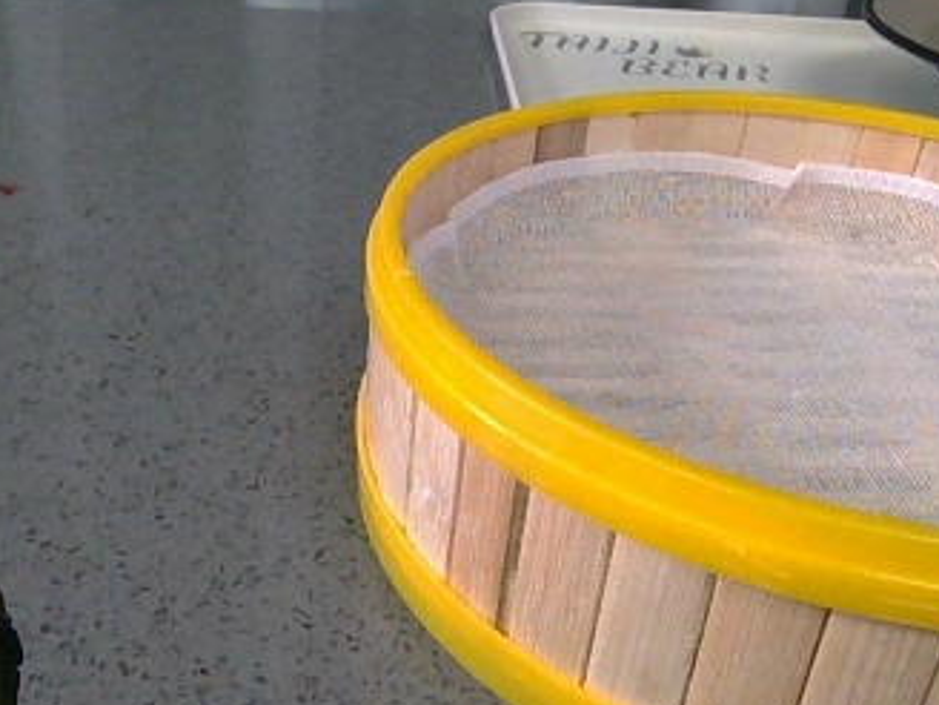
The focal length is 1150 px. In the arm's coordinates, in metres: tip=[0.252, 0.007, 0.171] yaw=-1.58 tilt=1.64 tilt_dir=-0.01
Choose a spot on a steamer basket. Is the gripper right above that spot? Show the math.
Steamer basket: pixel (742, 643)
Going straight down, the gripper lands: below the image
Gap right in the image ≈ 0.052 m
Gap up in the image ≈ 0.069 m
Image right, in the arm's axes = (cos(yaw), sin(yaw)) = (cos(-1.58), sin(-1.58)) = (-0.009, -1.000)
Image up, in the arm's axes = (-sin(yaw), cos(yaw)) = (1.000, -0.009)
Move = gap right × image right + gap up × image up = 0.052 × (-0.009, -1.000) + 0.069 × (1.000, -0.009) = (0.069, -0.053) m
Goal = tip + move = (0.252, 0.007) + (0.069, -0.053) = (0.321, -0.046) m
Distance to move = √(0.069² + (-0.053)²) = 0.087 m
Lined up (within 0.02 m)? 0.087 ≥ 0.02, so no
